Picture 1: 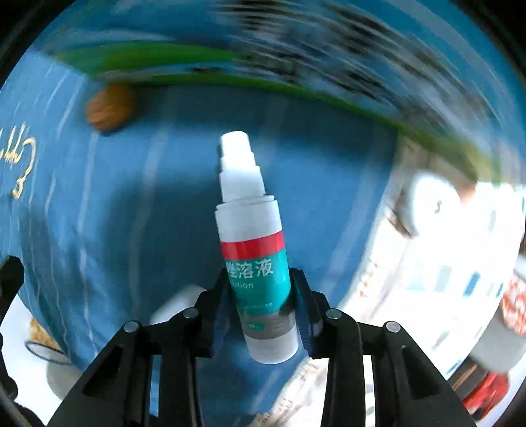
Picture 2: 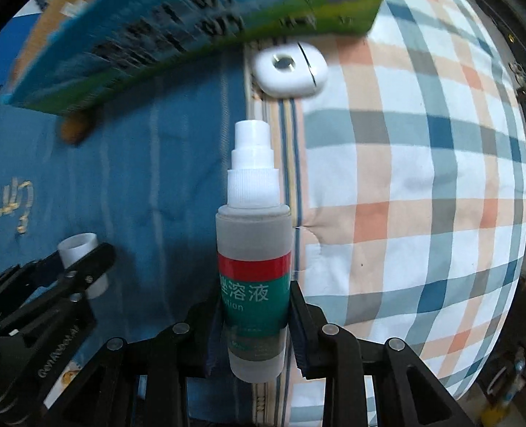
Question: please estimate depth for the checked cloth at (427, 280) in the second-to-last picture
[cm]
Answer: ~11.1cm

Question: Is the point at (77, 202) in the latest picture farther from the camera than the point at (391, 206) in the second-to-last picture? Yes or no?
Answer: Yes

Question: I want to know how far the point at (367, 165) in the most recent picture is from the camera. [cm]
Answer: ~13.7cm

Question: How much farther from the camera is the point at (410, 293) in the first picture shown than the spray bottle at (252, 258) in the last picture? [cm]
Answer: 2.8cm

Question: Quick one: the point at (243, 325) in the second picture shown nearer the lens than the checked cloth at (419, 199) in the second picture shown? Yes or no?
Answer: Yes

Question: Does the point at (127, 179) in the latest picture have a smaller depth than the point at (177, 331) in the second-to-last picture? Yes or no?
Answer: No

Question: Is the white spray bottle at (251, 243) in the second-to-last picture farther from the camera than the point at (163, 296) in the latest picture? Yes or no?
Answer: No

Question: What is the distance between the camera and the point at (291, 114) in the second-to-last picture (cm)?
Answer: ~9.8cm

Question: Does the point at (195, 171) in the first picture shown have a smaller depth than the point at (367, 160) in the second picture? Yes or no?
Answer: Yes

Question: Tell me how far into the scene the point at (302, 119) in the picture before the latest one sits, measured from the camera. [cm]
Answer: ~9.9cm

